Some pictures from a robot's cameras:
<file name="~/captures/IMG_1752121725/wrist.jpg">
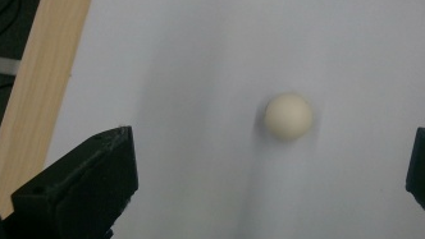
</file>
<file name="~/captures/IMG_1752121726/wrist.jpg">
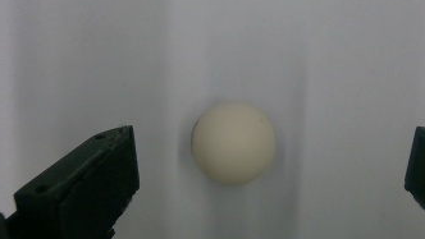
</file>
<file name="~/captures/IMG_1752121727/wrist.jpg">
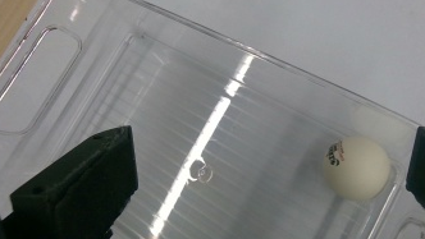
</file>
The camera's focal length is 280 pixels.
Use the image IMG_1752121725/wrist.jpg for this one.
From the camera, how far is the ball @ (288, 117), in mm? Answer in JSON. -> {"value_mm": 219}
